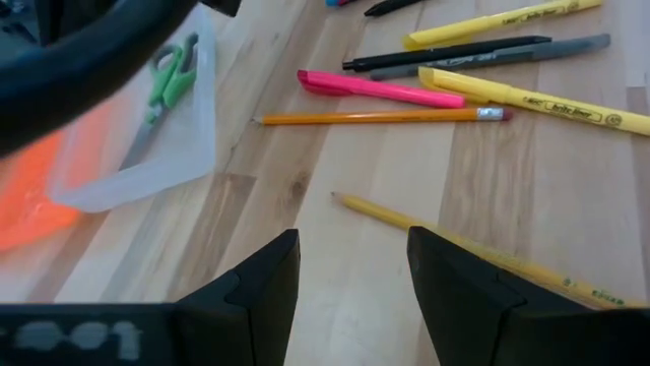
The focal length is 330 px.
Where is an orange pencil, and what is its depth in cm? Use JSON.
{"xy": [382, 116], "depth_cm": 23.2}
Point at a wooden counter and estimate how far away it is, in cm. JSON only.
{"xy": [406, 184], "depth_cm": 20.5}
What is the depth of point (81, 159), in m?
0.29
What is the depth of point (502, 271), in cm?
7.4
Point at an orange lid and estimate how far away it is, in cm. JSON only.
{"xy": [36, 198], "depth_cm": 30.6}
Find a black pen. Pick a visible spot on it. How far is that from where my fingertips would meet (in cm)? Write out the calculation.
Where the fingertips would meet: pixel (357, 244), depth ~ 11.0 cm
Black pen: pixel (447, 54), depth ~ 23.7 cm
Ahead = object depth - fingertip depth = 23.7 - 11.0 = 12.7 cm
Right of the fingertips ~ 7.7 cm
Down from the fingertips ~ -11.5 cm
Total distance = sqrt(ahead**2 + right**2 + down**2) = sqrt(12.7**2 + 7.7**2 + (-11.5)**2) = 18.8 cm
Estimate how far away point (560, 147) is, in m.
0.19
